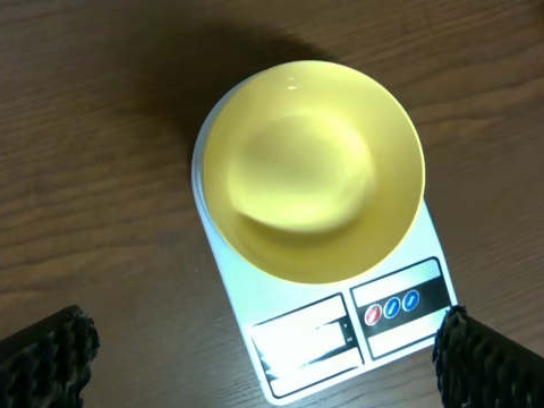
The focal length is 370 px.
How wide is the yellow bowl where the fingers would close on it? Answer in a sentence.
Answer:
A gripper closing on the yellow bowl needs an opening of about 11.8 centimeters.
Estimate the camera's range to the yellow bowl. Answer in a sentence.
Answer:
The distance between the camera and the yellow bowl comes out to 23.5 centimeters.
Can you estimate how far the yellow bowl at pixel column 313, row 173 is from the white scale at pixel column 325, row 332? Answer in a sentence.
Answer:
The Euclidean distance from the white scale at pixel column 325, row 332 to the yellow bowl at pixel column 313, row 173 measures 10.9 centimeters.
